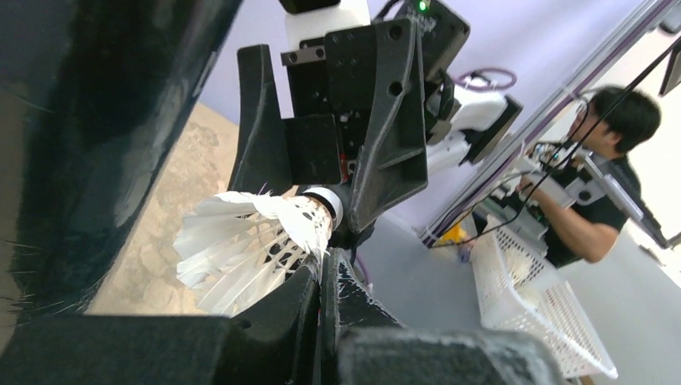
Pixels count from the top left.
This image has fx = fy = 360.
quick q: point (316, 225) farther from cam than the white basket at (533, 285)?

no

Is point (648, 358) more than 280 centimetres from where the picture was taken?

no

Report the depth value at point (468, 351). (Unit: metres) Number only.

0.031

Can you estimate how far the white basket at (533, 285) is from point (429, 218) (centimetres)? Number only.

34.9

